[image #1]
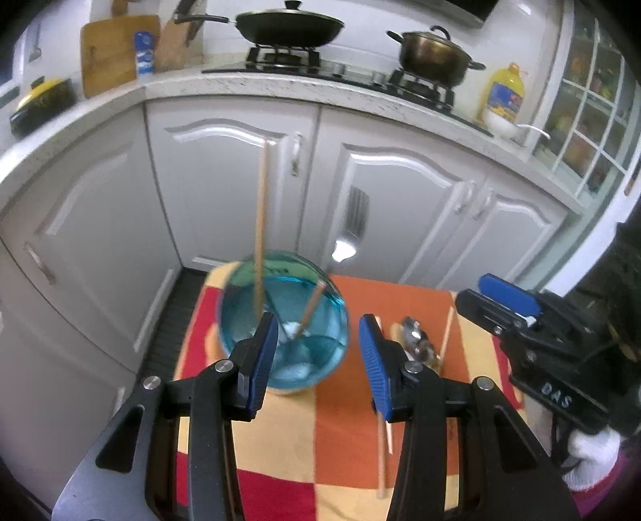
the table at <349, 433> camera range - 25.5 cm
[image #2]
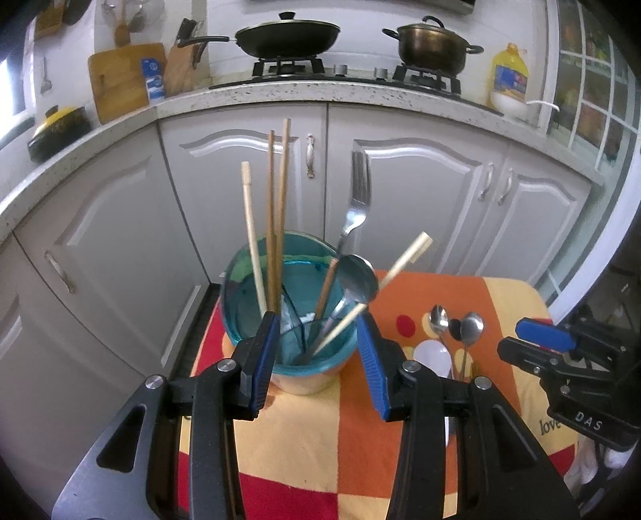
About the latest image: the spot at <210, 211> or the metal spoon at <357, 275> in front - The metal spoon at <357, 275>
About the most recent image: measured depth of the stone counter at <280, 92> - 41.5 cm
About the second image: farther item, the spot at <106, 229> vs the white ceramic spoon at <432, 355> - The spot at <106, 229>
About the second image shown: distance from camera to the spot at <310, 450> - 20.5 cm
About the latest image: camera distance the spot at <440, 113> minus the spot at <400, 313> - 6.5 cm
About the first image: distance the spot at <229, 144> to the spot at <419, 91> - 59.2 cm
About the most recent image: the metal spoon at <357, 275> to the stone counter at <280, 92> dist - 44.0 cm
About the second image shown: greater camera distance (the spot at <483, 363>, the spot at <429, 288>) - The spot at <429, 288>
